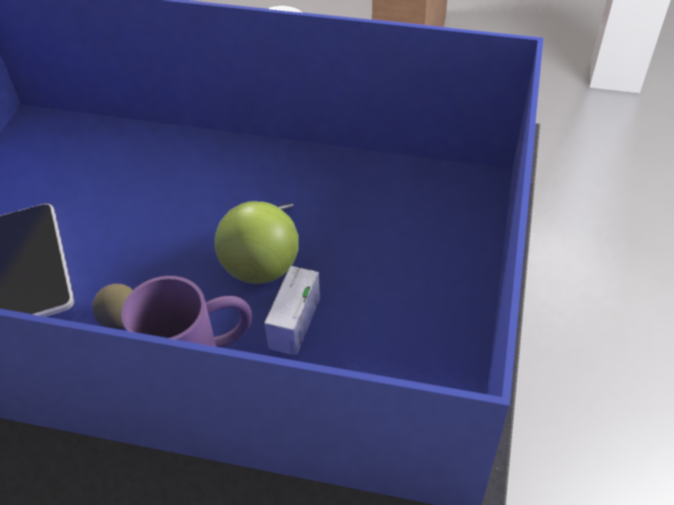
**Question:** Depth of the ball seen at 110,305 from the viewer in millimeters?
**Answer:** 723 mm

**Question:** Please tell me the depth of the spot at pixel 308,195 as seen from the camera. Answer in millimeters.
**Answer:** 862 mm

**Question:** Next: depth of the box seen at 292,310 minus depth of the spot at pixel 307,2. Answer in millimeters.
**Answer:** -1848 mm

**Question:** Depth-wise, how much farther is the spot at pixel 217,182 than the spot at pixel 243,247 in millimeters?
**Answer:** 149 mm

